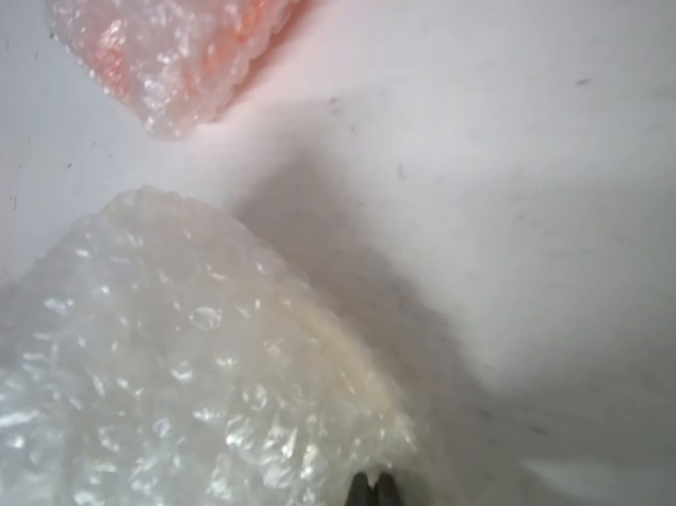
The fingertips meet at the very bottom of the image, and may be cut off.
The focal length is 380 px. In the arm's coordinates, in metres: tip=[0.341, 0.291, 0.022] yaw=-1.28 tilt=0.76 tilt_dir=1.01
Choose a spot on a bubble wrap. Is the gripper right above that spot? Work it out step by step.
Bubble wrap: pixel (166, 14)
Spot straight below the gripper: (392, 478)
Error right in the picture ≈ -0.050 m
Error up in the picture ≈ 0.118 m
Picture right, in the arm's axes = (cos(yaw), sin(yaw)) = (cos(-1.28), sin(-1.28)) = (0.287, -0.958)
Picture up, in the arm's axes = (-sin(yaw), cos(yaw)) = (0.958, 0.287)
Move = error right × picture right + error up × picture up = -0.050 × (0.287, -0.958) + 0.118 × (0.958, 0.287) = (0.099, 0.082) m
Goal = tip + move = (0.341, 0.291) + (0.099, 0.082) = (0.440, 0.373) m
Length of the move = √(0.099² + 0.082²) = 0.129 m
Lined up (within 0.02 m)? 0.129 ≥ 0.02, so no
